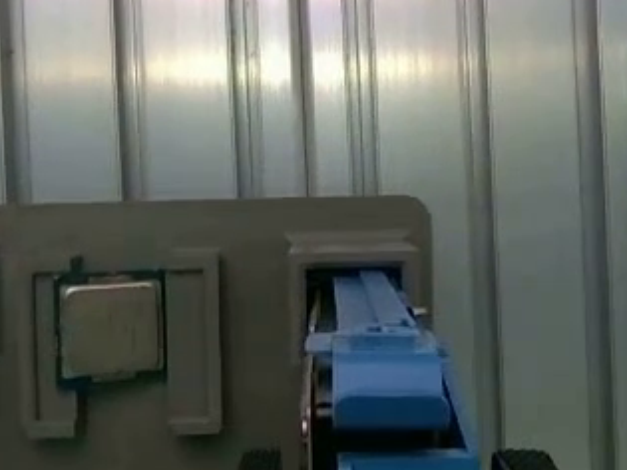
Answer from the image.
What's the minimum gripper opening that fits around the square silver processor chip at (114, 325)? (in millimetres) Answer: approx. 33 millimetres
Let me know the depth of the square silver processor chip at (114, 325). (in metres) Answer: approx. 0.256 metres
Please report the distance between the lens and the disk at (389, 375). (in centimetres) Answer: approx. 12.0 centimetres
